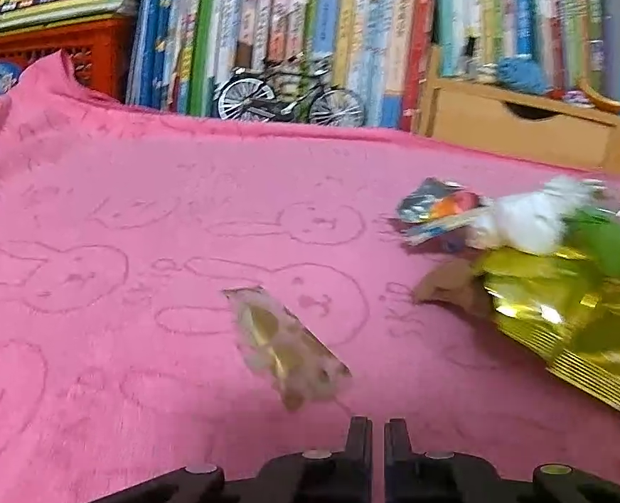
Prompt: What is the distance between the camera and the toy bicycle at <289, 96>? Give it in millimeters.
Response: About 645 mm.

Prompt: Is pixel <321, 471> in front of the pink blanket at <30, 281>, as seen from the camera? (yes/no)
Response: Yes.

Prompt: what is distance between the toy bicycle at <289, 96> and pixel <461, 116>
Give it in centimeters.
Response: About 21 cm.

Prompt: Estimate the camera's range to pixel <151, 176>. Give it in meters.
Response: About 0.44 m.

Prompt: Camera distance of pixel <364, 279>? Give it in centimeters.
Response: About 31 cm.

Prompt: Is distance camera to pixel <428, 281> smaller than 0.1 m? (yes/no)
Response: No.

